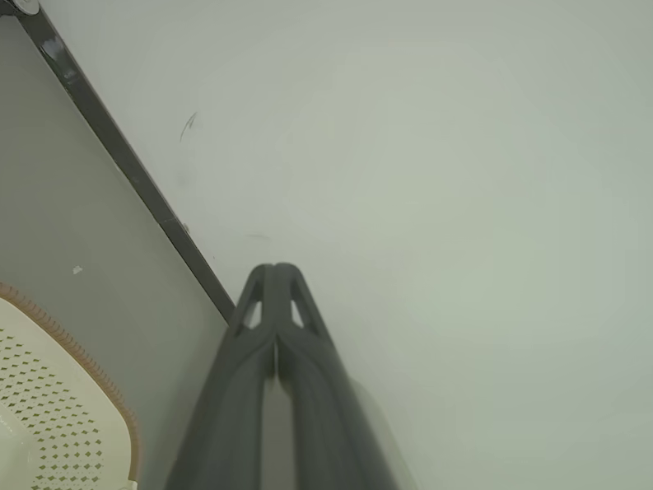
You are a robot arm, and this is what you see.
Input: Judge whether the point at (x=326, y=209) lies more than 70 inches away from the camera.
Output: nope
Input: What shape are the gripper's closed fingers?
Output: Tapered, narrowing to a tip
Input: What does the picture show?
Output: A closed grey gripper points over a plain pale surface with a dark edge strip, and part of a cream perforated basket sits at the lower left.
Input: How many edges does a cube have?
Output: A cube has twelve edges.
